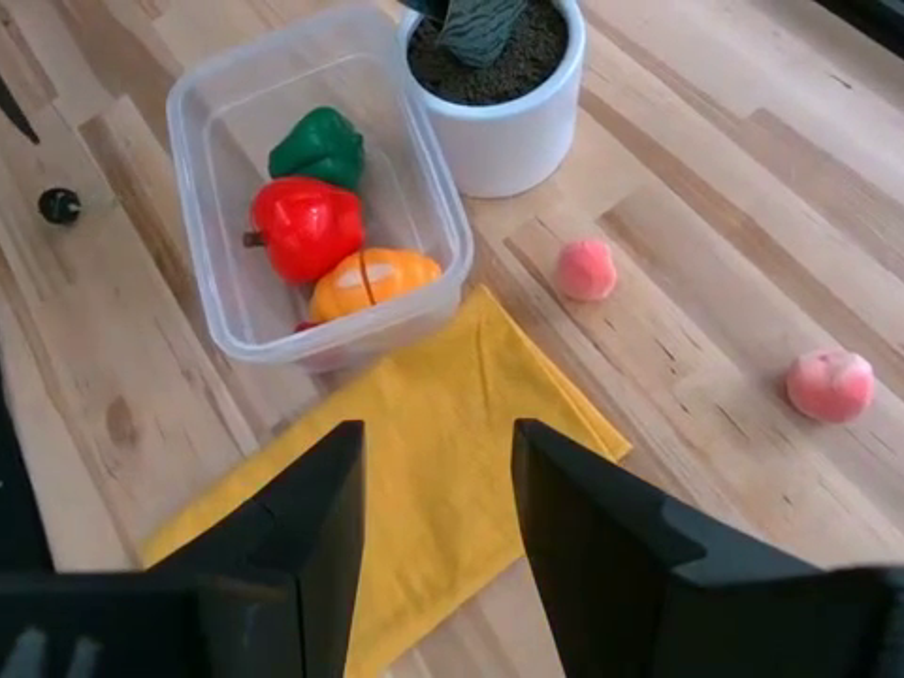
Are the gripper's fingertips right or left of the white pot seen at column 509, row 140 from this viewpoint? left
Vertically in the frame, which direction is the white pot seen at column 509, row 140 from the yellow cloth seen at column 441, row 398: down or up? up
